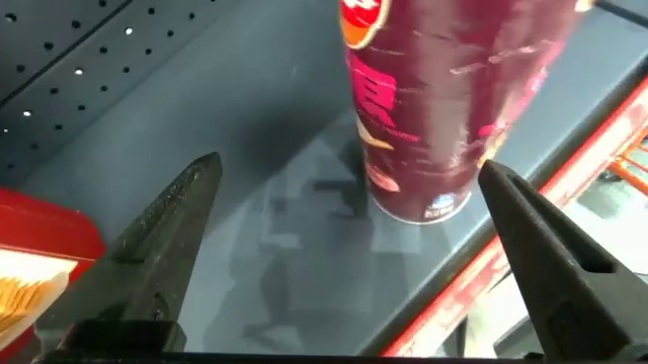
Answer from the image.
Give the 3D distance separating the surface at column 351, row 205 and the surface at column 585, row 330. Use centimeters.
=> 15 cm
Give the 3D distance separating the surface at column 315, row 121 and the surface at column 113, row 133. Use centimeters.
=> 17 cm
Give the 3D distance separating the surface at column 195, row 192 and the surface at column 314, row 117. Use centimeters.
=> 15 cm
What distance is the surface at column 195, row 192 from the camera at? Use centimeters.
=> 10 cm
Tell me: the surface at column 585, row 330 or the surface at column 314, row 117, which is nearer the camera?
=> the surface at column 585, row 330
At what distance from the camera does the surface at column 99, row 219 appear? Use centimeters.
=> 24 cm
What is the depth value of the surface at column 351, row 205? Use centimeters.
=> 21 cm
